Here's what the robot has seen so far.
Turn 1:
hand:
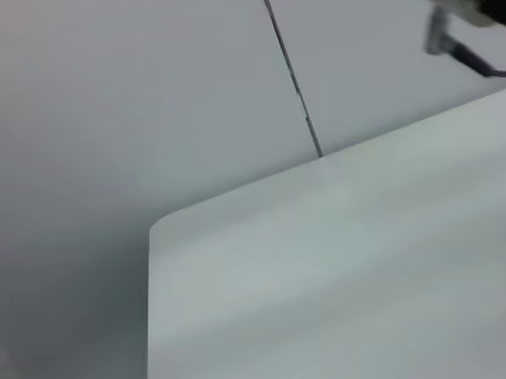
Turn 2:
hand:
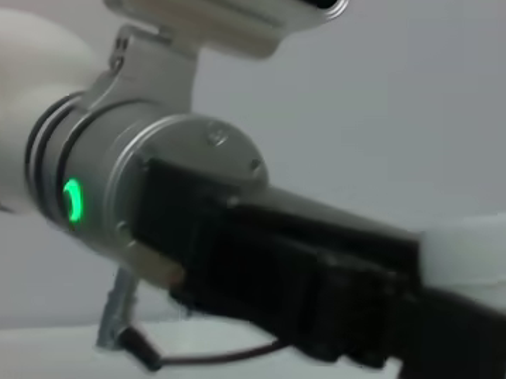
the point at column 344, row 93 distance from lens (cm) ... 70.1
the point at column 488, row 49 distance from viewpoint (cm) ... 70.8
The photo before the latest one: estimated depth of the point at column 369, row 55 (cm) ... 88.2
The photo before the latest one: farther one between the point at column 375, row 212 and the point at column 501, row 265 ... point at column 375, row 212
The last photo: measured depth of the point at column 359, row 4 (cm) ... 68.5
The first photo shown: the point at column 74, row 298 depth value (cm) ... 94.3
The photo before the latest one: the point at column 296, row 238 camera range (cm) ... 75.4
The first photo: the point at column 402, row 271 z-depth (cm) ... 63.8
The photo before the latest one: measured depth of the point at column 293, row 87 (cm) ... 88.4
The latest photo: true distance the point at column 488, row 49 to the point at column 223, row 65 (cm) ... 22.2
